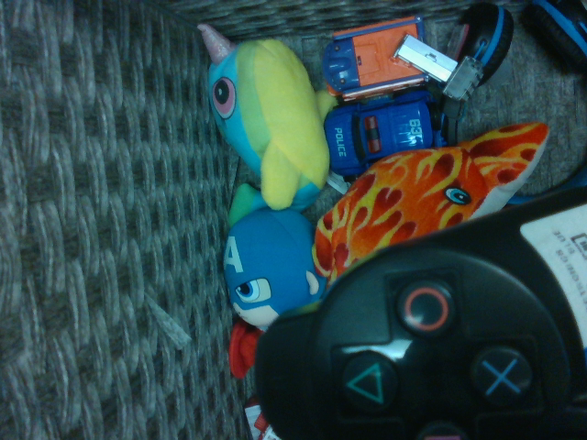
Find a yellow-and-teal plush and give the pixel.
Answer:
(267,115)

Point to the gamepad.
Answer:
(432, 344)

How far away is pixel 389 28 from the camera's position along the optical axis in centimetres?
43.9

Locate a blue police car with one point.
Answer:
(381, 133)

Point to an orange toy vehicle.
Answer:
[371,58]

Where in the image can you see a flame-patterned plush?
[416,198]
